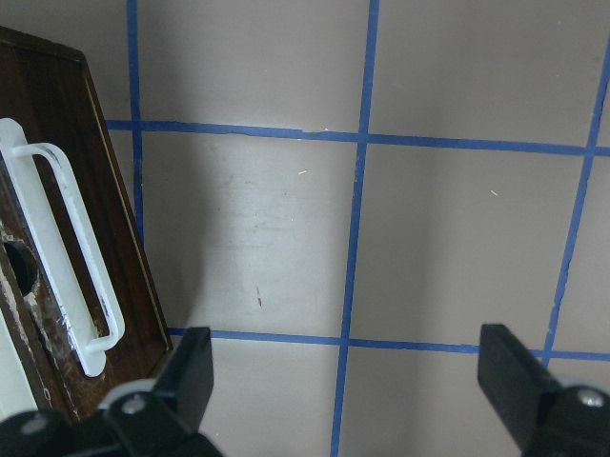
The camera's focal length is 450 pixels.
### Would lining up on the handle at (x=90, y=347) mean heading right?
no

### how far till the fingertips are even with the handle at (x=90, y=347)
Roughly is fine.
17 centimeters along the approach axis.

